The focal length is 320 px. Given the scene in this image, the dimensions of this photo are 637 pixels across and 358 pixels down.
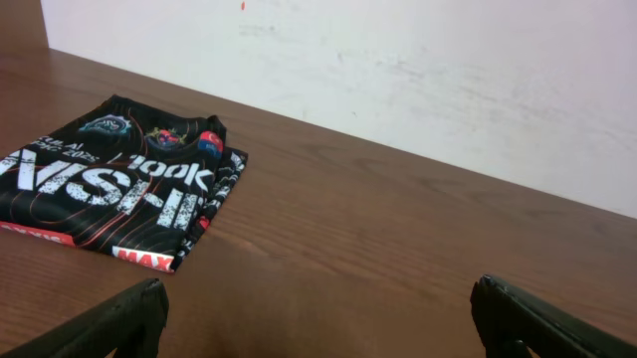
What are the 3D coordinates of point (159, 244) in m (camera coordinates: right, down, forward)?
(-0.136, 0.055, 0.271)

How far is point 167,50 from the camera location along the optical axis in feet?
1.91

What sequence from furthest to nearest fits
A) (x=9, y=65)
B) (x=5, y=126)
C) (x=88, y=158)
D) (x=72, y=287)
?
1. (x=9, y=65)
2. (x=5, y=126)
3. (x=88, y=158)
4. (x=72, y=287)

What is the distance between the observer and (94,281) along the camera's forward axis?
0.25m

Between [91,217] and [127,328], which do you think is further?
[91,217]

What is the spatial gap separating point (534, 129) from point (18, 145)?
75.5 centimetres

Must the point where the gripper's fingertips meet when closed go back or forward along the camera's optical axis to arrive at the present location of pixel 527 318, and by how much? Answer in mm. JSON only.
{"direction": "back", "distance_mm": 23}

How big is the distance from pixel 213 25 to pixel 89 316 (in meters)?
0.58

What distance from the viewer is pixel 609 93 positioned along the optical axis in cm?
53.0

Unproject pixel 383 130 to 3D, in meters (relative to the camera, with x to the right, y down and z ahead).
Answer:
(0.117, -0.091, 0.608)

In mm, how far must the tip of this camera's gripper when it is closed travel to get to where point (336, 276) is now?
236

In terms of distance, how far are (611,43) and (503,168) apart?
0.25m

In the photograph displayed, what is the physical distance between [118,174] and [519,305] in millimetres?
339

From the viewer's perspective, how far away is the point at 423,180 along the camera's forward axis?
54.5 centimetres

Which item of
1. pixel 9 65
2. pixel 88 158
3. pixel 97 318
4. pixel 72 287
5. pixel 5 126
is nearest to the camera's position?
pixel 97 318

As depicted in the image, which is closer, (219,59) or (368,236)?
(368,236)

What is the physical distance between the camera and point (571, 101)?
1.780ft

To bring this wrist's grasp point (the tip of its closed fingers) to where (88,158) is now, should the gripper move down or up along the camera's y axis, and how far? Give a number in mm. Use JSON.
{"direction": "up", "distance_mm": 54}

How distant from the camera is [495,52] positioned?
20.41 inches

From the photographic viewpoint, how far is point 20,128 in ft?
1.26

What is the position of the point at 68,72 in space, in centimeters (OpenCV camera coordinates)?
(-42.9, -18.2, 54.2)

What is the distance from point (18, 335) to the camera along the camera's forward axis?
0.21 m

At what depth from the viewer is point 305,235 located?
360mm

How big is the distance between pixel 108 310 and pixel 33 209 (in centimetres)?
26.1

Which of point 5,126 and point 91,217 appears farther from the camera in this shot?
point 5,126

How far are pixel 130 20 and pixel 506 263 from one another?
0.71 metres

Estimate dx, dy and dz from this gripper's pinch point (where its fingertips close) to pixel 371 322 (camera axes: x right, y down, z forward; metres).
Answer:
(0.046, 0.095, 0.193)
